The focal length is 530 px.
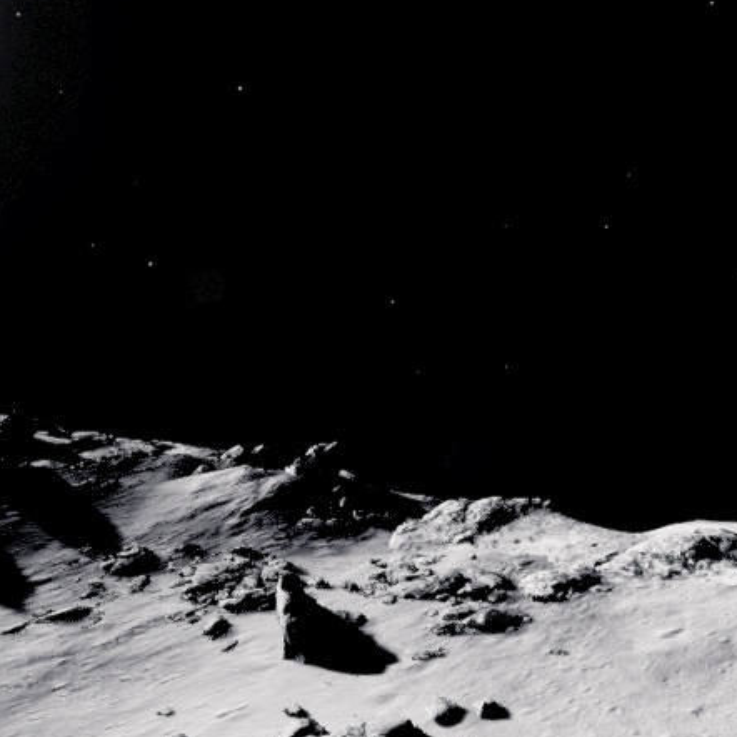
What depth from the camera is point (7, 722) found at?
1510 cm

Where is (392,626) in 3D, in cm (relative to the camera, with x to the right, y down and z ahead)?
(70, 906, 1870)

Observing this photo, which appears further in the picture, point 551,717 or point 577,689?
point 577,689

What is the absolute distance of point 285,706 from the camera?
1406 centimetres

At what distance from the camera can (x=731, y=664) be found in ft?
43.9

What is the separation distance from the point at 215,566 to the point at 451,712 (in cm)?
1699

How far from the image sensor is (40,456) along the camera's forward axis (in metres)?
49.3

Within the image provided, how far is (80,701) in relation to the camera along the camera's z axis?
1632cm

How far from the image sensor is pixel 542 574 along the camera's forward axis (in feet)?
69.8

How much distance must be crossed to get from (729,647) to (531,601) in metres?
6.34

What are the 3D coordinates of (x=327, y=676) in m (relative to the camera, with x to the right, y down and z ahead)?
(-1.31, 9.19, 15.74)

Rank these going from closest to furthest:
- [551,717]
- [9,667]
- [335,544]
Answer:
[551,717], [9,667], [335,544]

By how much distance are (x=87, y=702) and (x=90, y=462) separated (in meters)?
32.7

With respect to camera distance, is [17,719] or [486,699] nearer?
[486,699]

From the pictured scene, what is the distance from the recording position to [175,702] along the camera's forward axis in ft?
51.1

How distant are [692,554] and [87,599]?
1025 inches

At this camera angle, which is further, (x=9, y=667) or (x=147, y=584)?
(x=147, y=584)

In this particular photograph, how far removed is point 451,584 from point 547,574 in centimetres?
366

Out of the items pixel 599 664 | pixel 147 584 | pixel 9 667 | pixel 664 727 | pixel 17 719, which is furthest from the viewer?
pixel 147 584

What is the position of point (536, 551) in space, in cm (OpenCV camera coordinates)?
(746, 852, 2533)

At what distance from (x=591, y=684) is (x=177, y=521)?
88.7 feet

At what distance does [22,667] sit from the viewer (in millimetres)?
18761

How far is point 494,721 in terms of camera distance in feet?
39.5
